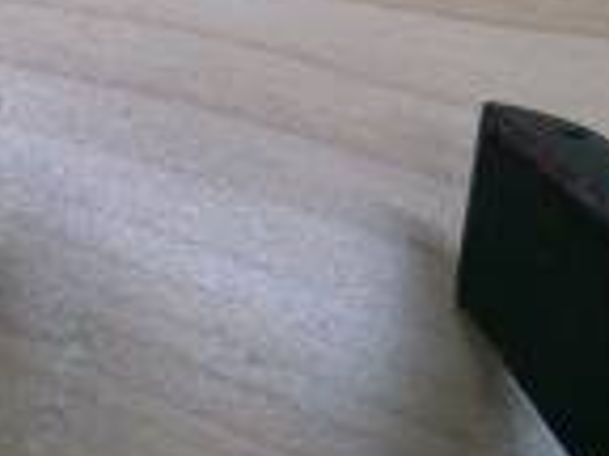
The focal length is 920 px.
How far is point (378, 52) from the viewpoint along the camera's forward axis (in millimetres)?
127

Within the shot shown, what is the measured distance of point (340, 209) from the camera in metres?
0.117

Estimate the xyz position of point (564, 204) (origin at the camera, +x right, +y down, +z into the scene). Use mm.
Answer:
(22, -2, 83)

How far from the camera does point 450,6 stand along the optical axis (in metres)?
0.132

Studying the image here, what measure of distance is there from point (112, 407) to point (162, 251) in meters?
0.019

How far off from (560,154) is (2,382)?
0.063 m

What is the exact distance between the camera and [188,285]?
11.0 centimetres

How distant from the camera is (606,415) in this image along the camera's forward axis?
0.080m

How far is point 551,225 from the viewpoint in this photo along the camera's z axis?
0.085 metres

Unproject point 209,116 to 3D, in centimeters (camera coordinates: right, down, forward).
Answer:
(-1.3, -1.5, 11.9)

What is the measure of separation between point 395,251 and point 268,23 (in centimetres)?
3.6

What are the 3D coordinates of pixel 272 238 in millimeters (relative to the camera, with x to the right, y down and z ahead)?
(-4, 1, 114)

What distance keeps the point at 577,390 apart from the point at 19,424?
0.186ft

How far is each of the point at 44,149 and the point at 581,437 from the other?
6.8 centimetres

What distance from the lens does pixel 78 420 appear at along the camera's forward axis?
0.101m

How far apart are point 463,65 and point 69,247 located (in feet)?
0.191

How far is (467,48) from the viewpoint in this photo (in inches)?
5.09

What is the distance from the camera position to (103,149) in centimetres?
11.5
